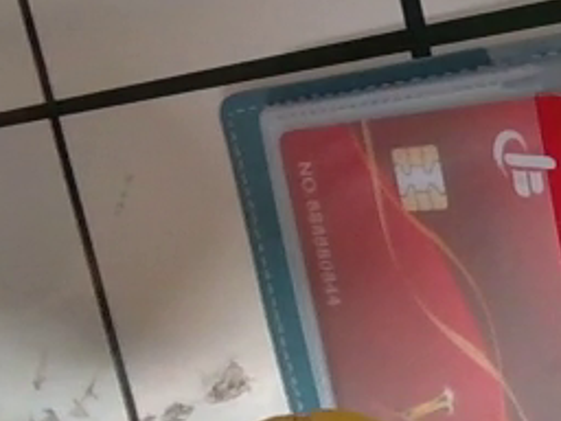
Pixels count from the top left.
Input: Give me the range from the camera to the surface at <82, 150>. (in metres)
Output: Approximately 0.209 metres.
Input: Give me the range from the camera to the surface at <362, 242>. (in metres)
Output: Approximately 0.153 metres.
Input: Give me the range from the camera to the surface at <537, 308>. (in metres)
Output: Approximately 0.141 metres.
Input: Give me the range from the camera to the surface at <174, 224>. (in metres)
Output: Approximately 0.199 metres.
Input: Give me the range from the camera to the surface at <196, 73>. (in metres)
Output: Approximately 0.182 metres.
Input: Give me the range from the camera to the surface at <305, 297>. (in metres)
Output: Approximately 0.165 metres.
